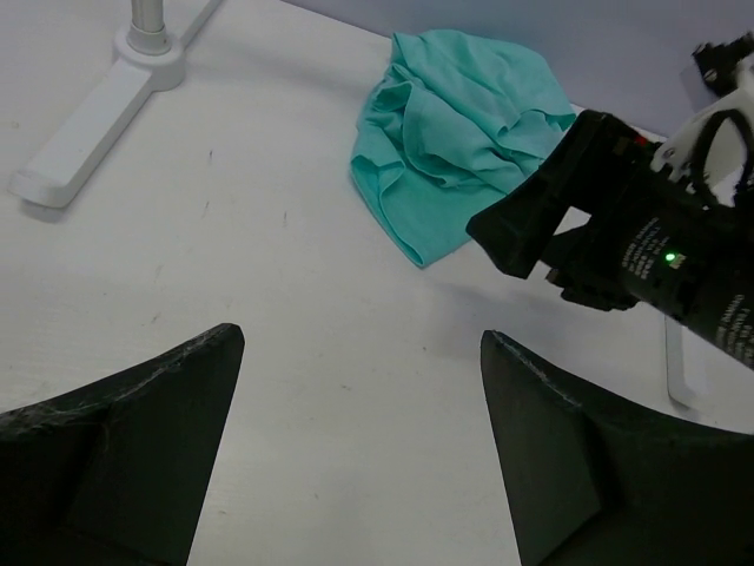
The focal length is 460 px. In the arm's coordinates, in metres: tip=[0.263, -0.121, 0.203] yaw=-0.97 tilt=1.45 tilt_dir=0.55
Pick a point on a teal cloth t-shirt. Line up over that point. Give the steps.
Teal cloth t-shirt: pixel (467, 112)
Where the gripper would land: (259, 457)
Error right in the image ≈ 0.151 m
Error up in the image ≈ 0.334 m
Image right, in the arm's axes = (cos(yaw), sin(yaw)) = (cos(-0.97), sin(-0.97)) = (0.565, -0.825)
Image up, in the arm's axes = (-sin(yaw), cos(yaw)) = (0.825, 0.565)
Move = error right × image right + error up × image up = 0.151 × (0.565, -0.825) + 0.334 × (0.825, 0.565) = (0.361, 0.064) m
Goal = tip + move = (0.263, -0.121) + (0.361, 0.064) = (0.624, -0.057) m
Distance to move = √(0.361² + 0.064²) = 0.367 m
Lined up to begin with (within 0.02 m)? 0.367 ≥ 0.02, so no
